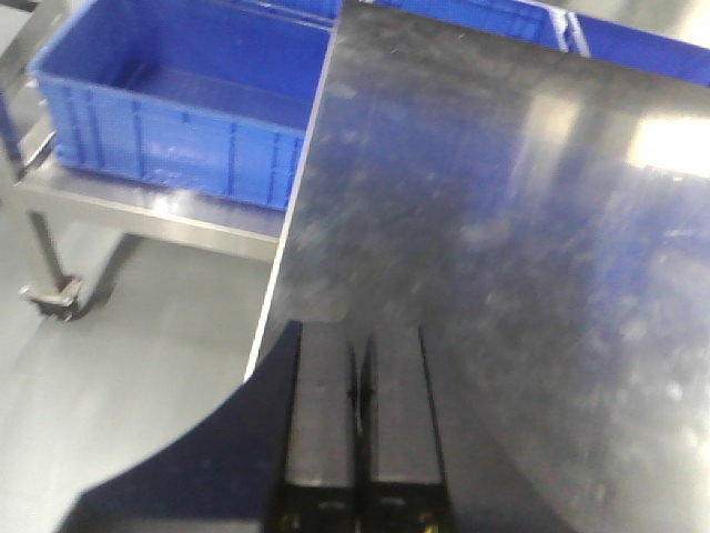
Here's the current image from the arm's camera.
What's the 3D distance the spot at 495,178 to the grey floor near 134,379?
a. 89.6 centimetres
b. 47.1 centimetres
a

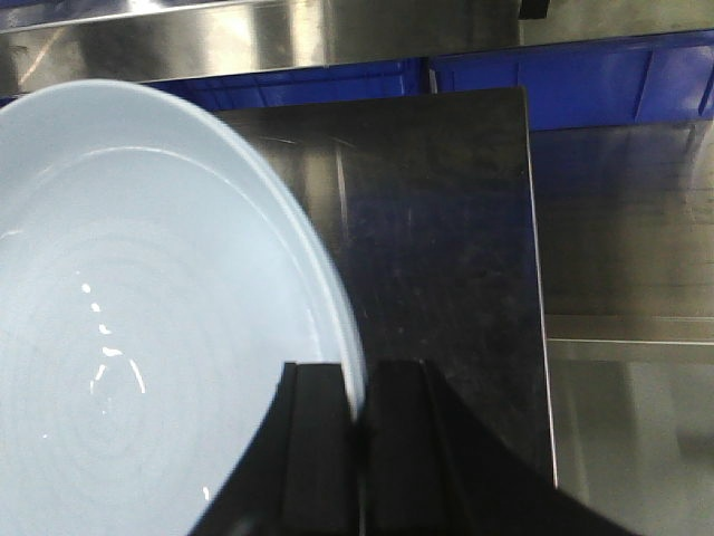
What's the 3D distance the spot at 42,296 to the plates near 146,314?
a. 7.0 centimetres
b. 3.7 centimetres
b

